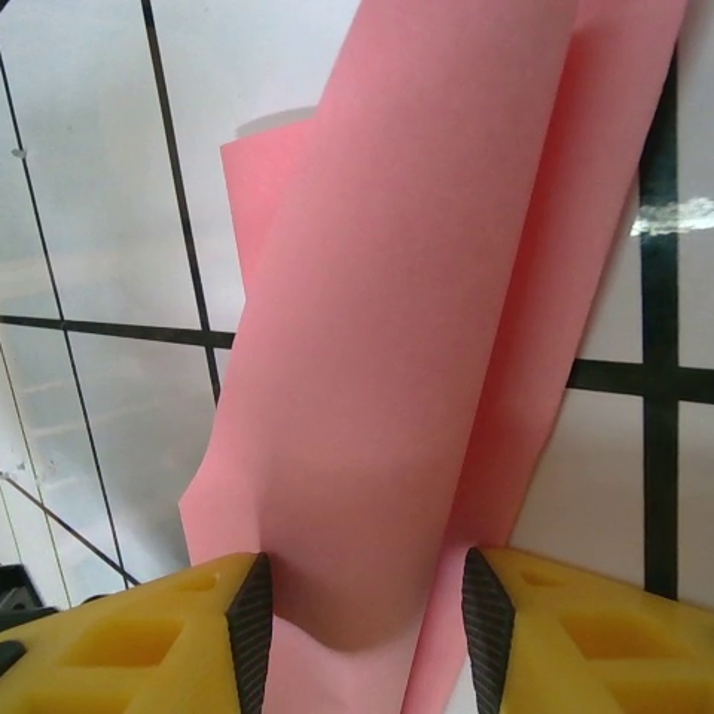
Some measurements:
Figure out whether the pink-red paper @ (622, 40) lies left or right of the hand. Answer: right
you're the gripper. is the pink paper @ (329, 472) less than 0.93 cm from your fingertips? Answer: no
